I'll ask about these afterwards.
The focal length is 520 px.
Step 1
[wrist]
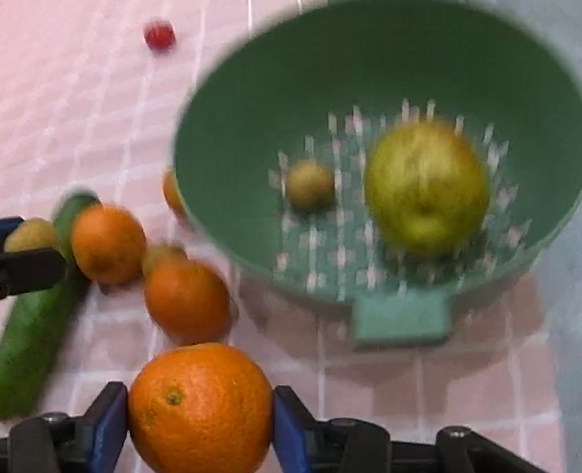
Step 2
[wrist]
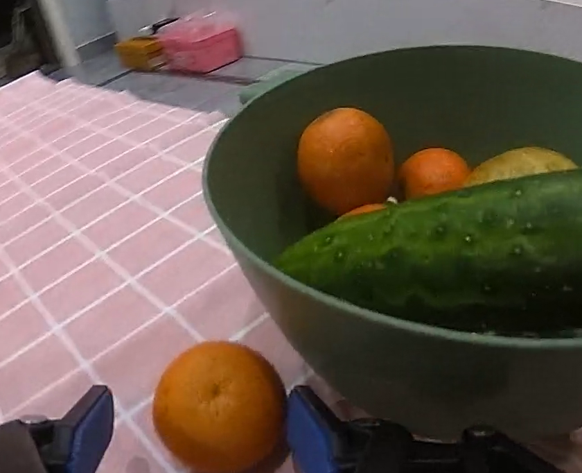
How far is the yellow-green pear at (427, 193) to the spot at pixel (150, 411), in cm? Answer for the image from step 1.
14.7 cm

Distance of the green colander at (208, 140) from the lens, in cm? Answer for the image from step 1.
Maybe 27.3 cm.

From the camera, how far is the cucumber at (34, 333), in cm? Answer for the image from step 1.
About 26.5 cm.

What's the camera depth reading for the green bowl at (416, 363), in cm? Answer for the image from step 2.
Somewhere near 10.2 cm.

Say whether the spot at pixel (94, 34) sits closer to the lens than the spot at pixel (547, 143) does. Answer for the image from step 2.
nope

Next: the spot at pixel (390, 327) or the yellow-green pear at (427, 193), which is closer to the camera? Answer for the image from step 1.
That's the spot at pixel (390, 327).

